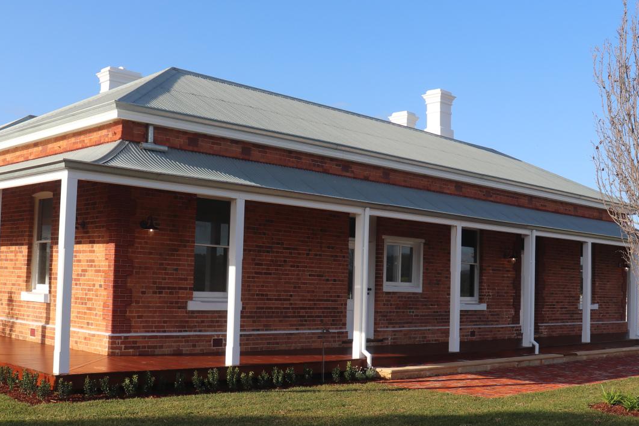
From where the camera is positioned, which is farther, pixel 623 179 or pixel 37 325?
pixel 37 325

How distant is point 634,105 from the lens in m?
10.0

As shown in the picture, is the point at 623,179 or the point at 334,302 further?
the point at 334,302

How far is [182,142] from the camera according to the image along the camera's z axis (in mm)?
11748

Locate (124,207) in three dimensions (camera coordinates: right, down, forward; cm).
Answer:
(-292, -8, 1089)

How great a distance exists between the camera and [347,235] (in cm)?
1389

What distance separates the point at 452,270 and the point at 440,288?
7.34 feet

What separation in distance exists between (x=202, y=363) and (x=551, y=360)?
8.14 m

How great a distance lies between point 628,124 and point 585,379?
202 inches

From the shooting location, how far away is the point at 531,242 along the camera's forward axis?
15536mm

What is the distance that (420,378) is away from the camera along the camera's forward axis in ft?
40.0

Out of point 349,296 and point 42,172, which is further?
point 349,296

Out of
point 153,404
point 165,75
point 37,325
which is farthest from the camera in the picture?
point 165,75

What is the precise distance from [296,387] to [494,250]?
8.34 m

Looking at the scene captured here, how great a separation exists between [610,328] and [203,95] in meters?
13.7

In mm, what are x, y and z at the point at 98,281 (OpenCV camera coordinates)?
(-3348, 1037, 10971)

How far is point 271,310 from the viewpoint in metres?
12.6

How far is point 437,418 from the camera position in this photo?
8.64 metres

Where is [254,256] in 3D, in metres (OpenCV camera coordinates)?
(-1.09, 0.74, 12.41)

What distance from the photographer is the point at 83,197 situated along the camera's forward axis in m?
11.6

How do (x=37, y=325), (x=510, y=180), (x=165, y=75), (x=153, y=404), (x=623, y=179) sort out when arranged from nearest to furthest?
1. (x=153, y=404)
2. (x=623, y=179)
3. (x=37, y=325)
4. (x=165, y=75)
5. (x=510, y=180)

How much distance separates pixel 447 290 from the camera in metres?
16.1

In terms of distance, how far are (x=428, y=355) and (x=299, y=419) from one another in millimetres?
5961
